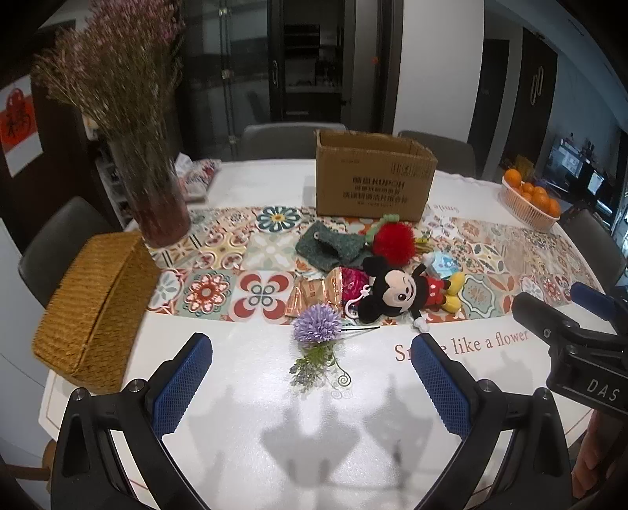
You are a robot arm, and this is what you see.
Query: For the log: distance between the spot at (277, 288) and the spot at (360, 439)? Give it in cm. A rough figure will do. Write numbers in words.
Result: twenty-five centimetres
Query: What's the 3D distance the spot at (476, 274) to the spot at (360, 326)? Give it in cm. A rough figure will do. Write numbers in words.
Result: twenty-seven centimetres
Query: Depth estimate for the spot at (312, 314), please. Give it in cm. A rough figure will do. Write numbers in words.
Result: twenty-seven centimetres
Query: The spot at (216, 350) vs the spot at (360, 439): is the first one farther from the camera? Return a boolean.
Result: true
Query: In three-dimensional space, how far apart are the spot at (312, 314) and the spot at (216, 350)? Give it in cm. A rough figure will do. Write numbers in words.
Result: fourteen centimetres
Query: If I'm looking through this camera, how far away is the spot at (360, 326)? Give it in cm. A rough figure will do. Write numbers in words.
Result: thirty-two centimetres
